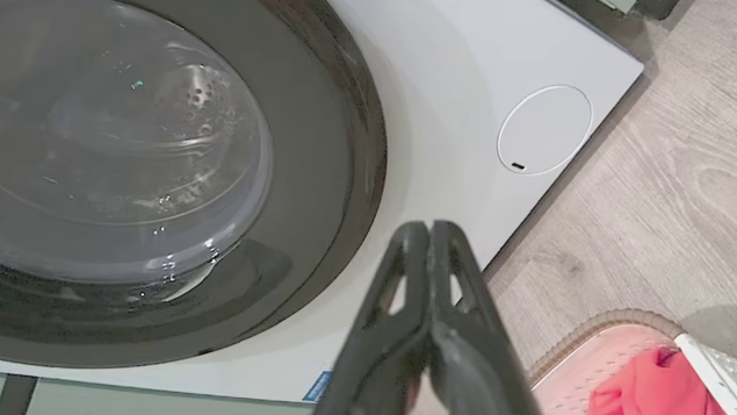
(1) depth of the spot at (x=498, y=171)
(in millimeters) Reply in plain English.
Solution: Along the camera's viewing axis, the spot at (x=498, y=171) is 618 mm out.
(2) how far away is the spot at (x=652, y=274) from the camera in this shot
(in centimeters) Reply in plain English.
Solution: From the viewpoint of this photo, the spot at (x=652, y=274) is 54.3 cm away.
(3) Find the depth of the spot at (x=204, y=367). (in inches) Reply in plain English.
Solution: Along the camera's viewing axis, the spot at (x=204, y=367) is 28.2 in out.
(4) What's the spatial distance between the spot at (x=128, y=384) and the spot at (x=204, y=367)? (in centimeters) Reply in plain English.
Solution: The vector from the spot at (x=128, y=384) to the spot at (x=204, y=367) has a length of 8.5 cm.
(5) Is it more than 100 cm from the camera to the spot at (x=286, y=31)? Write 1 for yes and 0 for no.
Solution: 0
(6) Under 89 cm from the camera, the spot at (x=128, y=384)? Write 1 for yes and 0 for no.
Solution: 1
